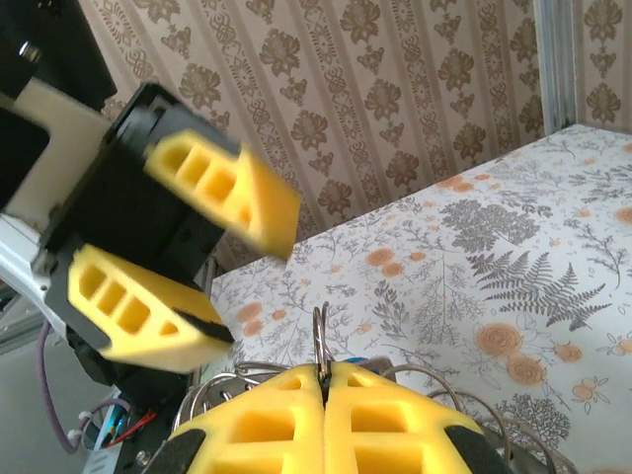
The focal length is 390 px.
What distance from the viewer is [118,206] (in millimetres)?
162

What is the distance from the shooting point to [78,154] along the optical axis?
0.158m

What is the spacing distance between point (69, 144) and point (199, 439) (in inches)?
5.52

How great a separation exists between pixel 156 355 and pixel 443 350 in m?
0.317

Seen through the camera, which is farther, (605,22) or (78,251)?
(605,22)

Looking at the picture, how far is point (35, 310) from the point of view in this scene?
0.837m

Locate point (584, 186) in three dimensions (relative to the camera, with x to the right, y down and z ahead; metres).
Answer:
(0.361, -0.069, 0.519)

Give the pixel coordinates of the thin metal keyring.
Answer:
(321, 343)

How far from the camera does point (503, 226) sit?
50.8 centimetres

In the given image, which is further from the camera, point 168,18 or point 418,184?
point 418,184

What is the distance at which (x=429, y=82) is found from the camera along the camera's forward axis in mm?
688

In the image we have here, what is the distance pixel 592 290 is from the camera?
37.1 centimetres

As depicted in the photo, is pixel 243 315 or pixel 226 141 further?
pixel 243 315

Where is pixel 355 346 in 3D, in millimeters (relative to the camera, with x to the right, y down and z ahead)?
(40, 121, 426)

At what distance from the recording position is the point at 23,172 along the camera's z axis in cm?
14.1

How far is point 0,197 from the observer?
141 millimetres

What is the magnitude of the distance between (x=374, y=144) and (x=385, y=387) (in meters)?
0.680

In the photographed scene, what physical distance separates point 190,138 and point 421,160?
2.176ft
